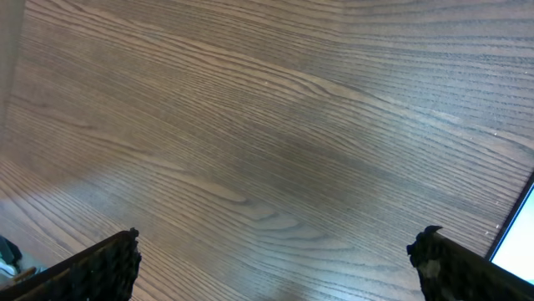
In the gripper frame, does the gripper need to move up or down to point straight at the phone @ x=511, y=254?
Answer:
down
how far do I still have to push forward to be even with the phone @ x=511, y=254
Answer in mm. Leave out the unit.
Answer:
115
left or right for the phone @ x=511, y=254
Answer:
right
